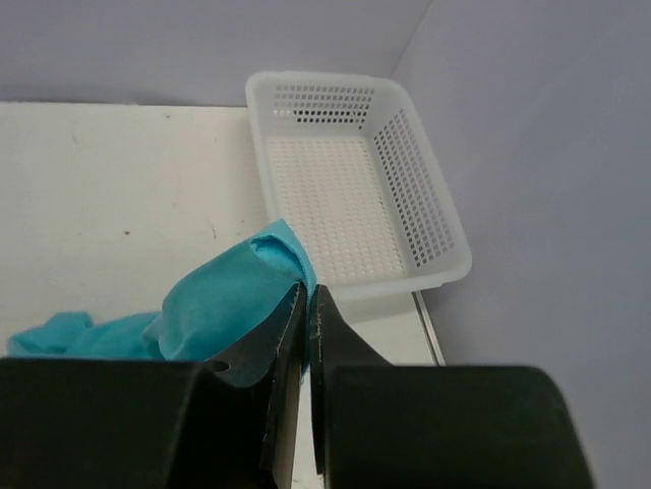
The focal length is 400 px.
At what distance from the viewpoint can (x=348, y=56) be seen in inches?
24.81

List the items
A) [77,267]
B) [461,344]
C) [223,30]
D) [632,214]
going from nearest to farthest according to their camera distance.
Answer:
1. [632,214]
2. [77,267]
3. [223,30]
4. [461,344]

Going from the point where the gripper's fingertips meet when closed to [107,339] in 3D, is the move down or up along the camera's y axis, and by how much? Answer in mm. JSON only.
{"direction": "down", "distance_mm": 84}

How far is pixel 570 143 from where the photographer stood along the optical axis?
0.403 m

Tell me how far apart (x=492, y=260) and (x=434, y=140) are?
0.670 ft

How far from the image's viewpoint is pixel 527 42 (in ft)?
1.426

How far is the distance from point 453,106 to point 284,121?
262 millimetres

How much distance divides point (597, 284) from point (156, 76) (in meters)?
0.627

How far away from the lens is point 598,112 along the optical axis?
1.227 feet

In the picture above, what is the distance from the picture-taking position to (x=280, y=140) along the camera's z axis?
2.160 ft

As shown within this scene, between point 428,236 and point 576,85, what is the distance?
267mm

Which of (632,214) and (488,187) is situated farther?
(488,187)

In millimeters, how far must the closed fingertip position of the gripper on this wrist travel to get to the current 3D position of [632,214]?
355

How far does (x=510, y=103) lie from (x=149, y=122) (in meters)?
0.507

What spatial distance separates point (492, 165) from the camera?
0.501 m

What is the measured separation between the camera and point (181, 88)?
0.613 m

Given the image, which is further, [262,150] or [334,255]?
[334,255]

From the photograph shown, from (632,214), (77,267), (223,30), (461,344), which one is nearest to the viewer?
(632,214)

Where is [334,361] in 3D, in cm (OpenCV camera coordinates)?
(0.2, 2.2, 8.1)

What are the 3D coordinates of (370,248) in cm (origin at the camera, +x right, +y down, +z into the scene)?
(7.0, -0.4, 62.3)

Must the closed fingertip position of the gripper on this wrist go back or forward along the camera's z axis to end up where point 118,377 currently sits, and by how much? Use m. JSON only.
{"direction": "back", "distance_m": 0.116}

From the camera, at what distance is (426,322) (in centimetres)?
60.6

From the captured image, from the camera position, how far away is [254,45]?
22.55 inches

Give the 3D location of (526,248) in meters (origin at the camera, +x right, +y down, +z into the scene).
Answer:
(0.237, -0.003, 0.467)

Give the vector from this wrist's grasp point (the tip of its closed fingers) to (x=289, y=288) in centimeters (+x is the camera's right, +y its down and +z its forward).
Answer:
(-0.7, -0.2, 0.2)

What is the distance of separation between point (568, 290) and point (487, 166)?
0.180 meters

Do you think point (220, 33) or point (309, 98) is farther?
point (309, 98)
